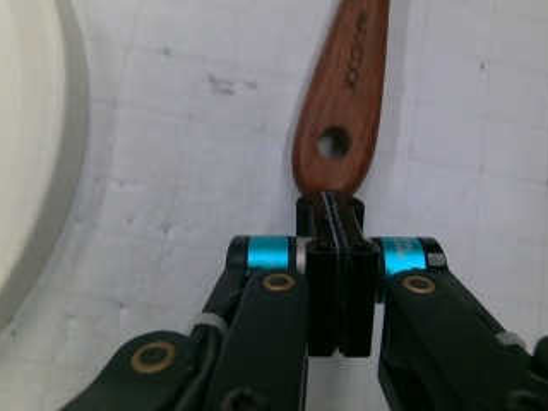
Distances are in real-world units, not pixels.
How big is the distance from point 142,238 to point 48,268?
0.028 meters

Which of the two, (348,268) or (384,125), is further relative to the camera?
(384,125)

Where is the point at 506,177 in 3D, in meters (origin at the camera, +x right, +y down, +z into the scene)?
(0.077, -0.009, 0.119)

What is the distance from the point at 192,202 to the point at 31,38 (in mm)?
65

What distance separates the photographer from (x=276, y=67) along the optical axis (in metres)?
0.121

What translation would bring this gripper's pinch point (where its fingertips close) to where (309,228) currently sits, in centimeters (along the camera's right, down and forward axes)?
(-0.7, -0.2, -2.6)

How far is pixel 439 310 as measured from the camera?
0.059m

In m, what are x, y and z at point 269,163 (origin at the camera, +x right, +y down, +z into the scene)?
(-0.001, -0.013, 0.117)

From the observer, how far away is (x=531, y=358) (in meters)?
0.053

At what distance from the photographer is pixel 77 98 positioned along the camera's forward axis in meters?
0.113

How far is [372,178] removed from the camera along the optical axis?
0.117m

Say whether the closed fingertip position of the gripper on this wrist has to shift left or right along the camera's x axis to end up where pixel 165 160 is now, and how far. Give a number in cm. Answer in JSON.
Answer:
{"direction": "left", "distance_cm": 4.8}

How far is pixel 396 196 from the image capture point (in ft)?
0.383

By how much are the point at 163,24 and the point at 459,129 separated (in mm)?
103

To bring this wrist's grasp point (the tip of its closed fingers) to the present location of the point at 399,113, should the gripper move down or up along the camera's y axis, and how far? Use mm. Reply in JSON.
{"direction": "up", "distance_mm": 38}

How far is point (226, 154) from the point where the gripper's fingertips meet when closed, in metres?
0.038

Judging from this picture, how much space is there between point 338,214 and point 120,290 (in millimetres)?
69

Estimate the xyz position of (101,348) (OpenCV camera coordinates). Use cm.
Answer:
(-4.9, 4.1, 10.8)

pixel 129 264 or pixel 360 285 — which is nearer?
pixel 360 285

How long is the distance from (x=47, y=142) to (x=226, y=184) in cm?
5.1

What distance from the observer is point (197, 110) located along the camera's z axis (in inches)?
4.66

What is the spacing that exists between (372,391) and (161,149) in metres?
0.097

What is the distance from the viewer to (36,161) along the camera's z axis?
0.104 metres

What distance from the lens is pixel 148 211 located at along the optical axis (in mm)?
114

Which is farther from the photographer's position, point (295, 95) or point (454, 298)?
point (295, 95)
